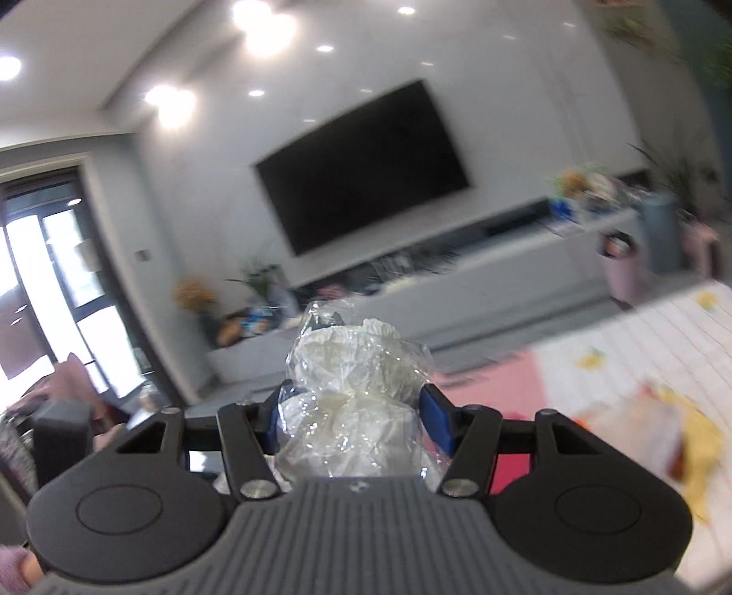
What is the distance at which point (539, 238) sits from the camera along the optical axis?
1.617 metres

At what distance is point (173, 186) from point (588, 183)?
2.796 metres

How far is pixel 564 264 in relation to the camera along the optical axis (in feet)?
4.991

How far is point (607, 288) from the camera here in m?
1.383

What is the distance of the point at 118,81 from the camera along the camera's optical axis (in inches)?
63.36

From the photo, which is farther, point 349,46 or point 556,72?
point 349,46

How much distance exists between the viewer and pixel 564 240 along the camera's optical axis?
1.481 m

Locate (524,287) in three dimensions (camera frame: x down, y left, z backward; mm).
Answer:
(-105, -842, -1630)

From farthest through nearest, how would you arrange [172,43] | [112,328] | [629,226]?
[112,328] → [172,43] → [629,226]

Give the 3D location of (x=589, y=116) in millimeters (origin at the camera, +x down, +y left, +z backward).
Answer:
(-1075, -1282, -1377)

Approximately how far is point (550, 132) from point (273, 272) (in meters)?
1.924

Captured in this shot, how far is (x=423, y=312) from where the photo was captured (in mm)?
1837

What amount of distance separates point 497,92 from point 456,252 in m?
0.966

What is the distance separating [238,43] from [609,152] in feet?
7.945

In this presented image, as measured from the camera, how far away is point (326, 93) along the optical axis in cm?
171.5

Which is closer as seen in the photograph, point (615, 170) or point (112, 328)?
point (615, 170)

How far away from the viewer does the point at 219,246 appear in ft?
7.561
